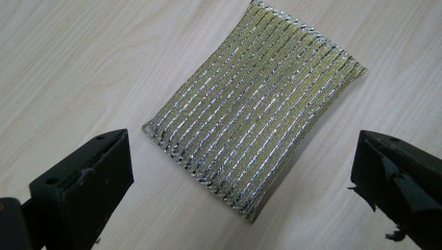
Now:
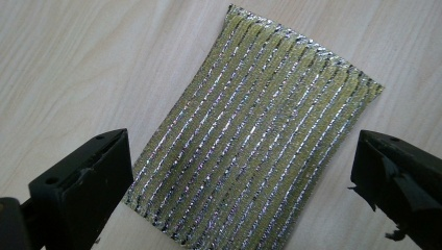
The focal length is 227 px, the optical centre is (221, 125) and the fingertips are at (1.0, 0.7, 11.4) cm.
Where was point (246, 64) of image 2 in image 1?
[260, 39]
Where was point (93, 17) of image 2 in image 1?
out of view
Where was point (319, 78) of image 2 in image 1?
[316, 54]
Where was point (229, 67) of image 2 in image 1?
[247, 41]
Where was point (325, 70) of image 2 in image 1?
[321, 49]
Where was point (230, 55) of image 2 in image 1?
[249, 32]
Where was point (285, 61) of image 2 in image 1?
[290, 40]
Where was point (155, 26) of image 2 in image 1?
[192, 10]
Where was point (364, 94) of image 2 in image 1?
[350, 70]
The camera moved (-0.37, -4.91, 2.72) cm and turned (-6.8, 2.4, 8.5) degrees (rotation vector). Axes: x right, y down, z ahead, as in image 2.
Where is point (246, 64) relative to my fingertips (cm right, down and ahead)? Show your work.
Same point in image 1: (260, 39)
Lens distortion: small
Corrected for the turn = (260, 39) rotated by (6.8, -2.4, -8.5) degrees = (236, 3)
Parallax in y = 3 - 64 = -61 px
Pixels from centre = 3 - 125 = -122 px
Depth = (focal length * move down - pixels from centre * move ahead) / parallax = (227 * (-4.91) - (-122) * 2.72) / (-61) = (-1114.57 - (-331.84)) / (-61) = -782.73 / (-61) = 12.8 cm
Right of the camera = (x - centre x) * depth / focal length = (246 - 221) * 12.8 / 227 = 1.4 cm
Down from the camera = (y - centre y) * depth / focal length = (64 - 125) * 12.8 / 227 = -3.4 cm
From the fingertips = (right, down, depth) - fingertips = (1.4, -3.4, 12.8) - (1.0, 0.7, 11.4) = (0.4, -4.1, 1.4) cm
Between the fingers? no
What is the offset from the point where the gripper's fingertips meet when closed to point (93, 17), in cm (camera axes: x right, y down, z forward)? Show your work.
Same point in image 1: out of view, so can't triangulate
Estimated depth ~ 15.3 cm
Right of the camera = (x - centre x) * depth / focal length = (93 - 221) * 15.3 / 227 = -8.6 cm
Down from the camera = (y - centre y) * depth / focal length = (17 - 125) * 15.3 / 227 = -7.3 cm
From the fingertips = (right, down, depth) - fingertips = (-8.6, -7.3, 15.3) - (1.0, 0.7, 11.4) = (-9.6, -8.0, 3.9) cm
Between the fingers? no
